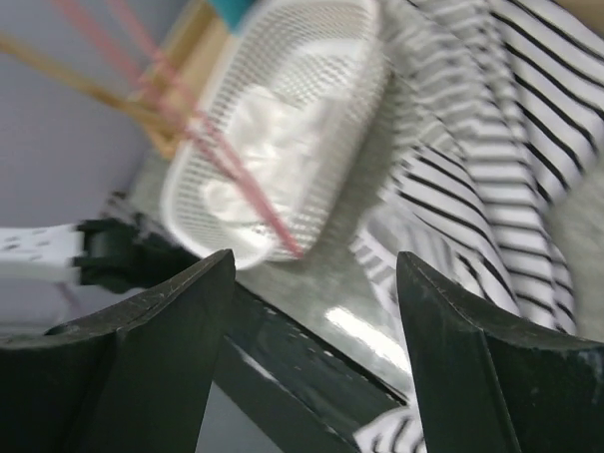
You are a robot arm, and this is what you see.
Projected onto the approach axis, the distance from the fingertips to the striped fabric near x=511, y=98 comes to 220 mm.
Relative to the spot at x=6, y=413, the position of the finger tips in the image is higher.
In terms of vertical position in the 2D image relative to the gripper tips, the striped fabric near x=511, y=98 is further up.
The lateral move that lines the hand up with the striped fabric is 169 mm right.
